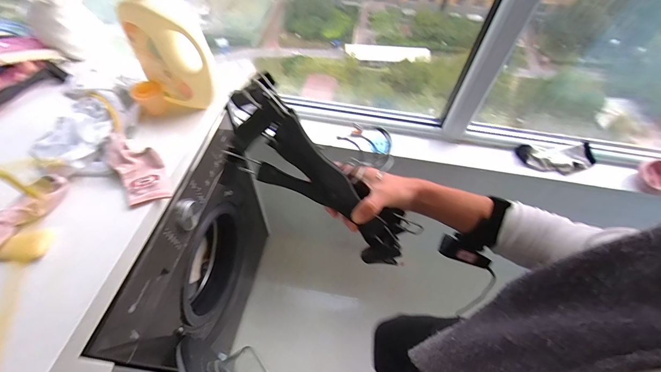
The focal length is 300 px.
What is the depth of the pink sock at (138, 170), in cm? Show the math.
Opposite edges: (117, 132), (153, 200)
Actual size ≈ 14.3 cm
Apparent size = √((153 - 117)² + (200 - 132)²) = 77 px
Distance from the camera = focal length · actual size / apparent size = 300 · 14.3 / 77 = 55.7 cm
